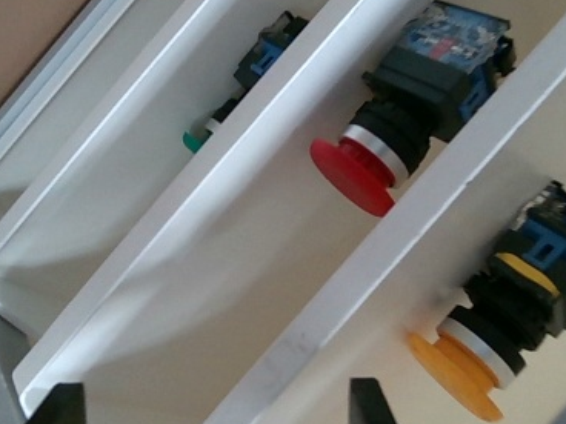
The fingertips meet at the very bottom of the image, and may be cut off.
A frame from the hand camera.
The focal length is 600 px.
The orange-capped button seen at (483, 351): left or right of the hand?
Right.
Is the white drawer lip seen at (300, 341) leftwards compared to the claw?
No.
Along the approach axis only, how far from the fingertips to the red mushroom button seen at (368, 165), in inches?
~1.9 inches.
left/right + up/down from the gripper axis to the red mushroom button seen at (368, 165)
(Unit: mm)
Right 49 millimetres, up 64 millimetres.
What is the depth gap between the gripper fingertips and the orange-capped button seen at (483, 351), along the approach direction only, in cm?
~3.1 centimetres.
